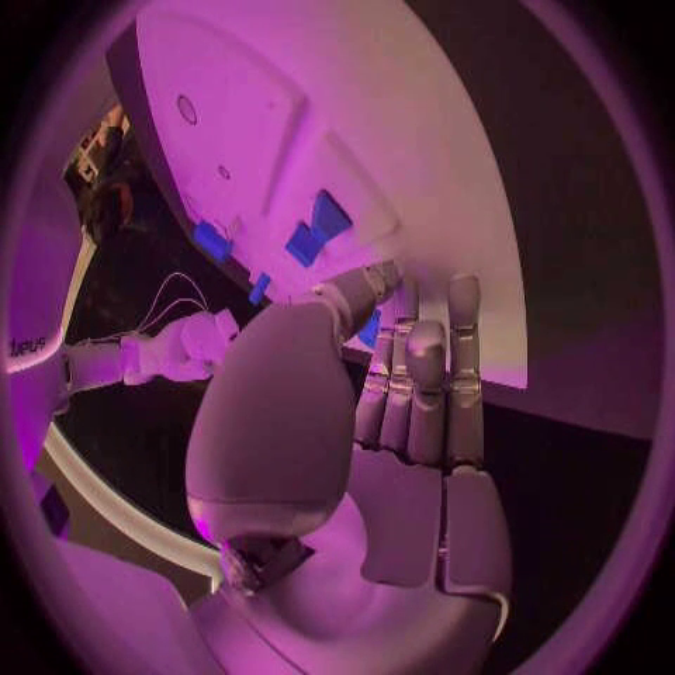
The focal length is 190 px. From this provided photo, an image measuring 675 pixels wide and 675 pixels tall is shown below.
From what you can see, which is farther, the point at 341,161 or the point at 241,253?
the point at 241,253

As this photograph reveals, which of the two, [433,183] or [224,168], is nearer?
[433,183]

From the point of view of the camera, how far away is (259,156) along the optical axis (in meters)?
0.086

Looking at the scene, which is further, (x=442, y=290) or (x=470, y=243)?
(x=442, y=290)

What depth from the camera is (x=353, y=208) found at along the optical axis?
90mm

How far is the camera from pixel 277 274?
0.807 feet

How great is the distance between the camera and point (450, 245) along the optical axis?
82 mm

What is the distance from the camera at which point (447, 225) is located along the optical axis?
0.246ft

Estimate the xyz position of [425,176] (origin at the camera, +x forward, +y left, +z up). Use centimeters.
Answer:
(6.3, -3.5, 5.3)

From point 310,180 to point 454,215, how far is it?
0.073 meters

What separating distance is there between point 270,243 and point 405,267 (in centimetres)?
14.2

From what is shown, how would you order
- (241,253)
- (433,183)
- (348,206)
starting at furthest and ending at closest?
(241,253) > (348,206) > (433,183)

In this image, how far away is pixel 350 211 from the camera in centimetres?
9.2

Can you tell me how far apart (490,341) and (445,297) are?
4.8 cm

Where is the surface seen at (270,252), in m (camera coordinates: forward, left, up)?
(0.203, 0.079, 0.077)

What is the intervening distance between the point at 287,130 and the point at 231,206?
0.130 metres

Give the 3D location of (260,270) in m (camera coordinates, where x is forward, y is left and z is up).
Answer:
(0.276, 0.123, 0.082)

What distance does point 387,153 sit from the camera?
0.210 feet

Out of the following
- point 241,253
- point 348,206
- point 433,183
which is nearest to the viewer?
point 433,183

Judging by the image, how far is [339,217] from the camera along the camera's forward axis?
9.2cm

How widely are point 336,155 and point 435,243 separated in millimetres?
59

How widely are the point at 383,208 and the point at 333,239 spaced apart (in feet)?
0.140

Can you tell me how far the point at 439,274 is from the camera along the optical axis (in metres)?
0.101
